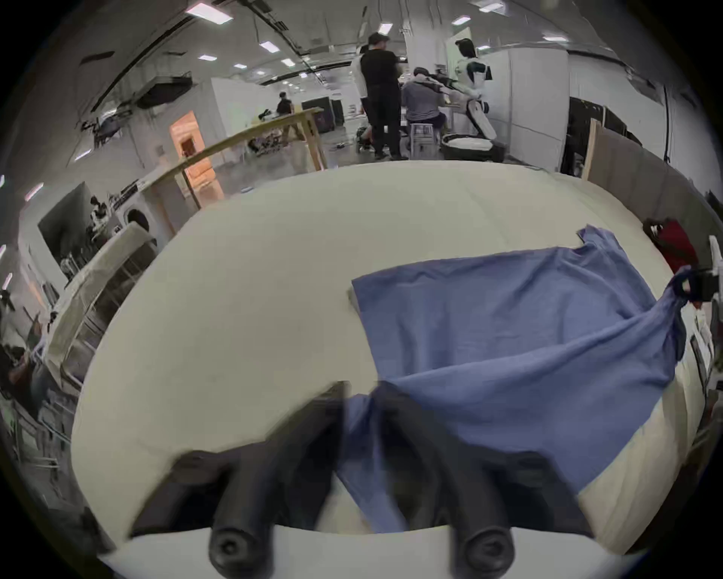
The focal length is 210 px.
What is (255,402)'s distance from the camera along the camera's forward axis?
0.605 ft

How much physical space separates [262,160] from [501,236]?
19.358 feet

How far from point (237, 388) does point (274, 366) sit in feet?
0.173

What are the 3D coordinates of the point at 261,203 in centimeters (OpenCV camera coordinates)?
(-31.7, -27.3, 59.4)

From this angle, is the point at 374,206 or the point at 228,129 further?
the point at 228,129

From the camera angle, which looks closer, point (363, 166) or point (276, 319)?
point (276, 319)

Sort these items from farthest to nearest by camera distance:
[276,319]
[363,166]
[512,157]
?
1. [512,157]
2. [363,166]
3. [276,319]

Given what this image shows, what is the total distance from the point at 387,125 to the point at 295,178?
6.602 ft

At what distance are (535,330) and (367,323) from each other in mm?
178

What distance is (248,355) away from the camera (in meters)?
0.226

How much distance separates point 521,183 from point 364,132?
2911 millimetres

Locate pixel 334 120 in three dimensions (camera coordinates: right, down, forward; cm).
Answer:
(-91.4, -563.7, 562.7)

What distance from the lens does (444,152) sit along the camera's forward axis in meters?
1.978

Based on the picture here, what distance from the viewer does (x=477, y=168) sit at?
0.623 m

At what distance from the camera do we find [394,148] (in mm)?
2181

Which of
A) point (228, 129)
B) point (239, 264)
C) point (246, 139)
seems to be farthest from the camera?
point (228, 129)

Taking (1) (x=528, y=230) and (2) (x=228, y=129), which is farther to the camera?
(2) (x=228, y=129)

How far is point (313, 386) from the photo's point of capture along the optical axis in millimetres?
193

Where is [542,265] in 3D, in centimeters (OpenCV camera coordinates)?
(23.4, -3.2, 21.1)

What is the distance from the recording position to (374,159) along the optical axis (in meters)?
2.487

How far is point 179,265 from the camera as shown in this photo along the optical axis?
1.434 feet

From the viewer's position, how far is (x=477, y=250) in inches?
11.90

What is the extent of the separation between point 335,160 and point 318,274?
10.299ft
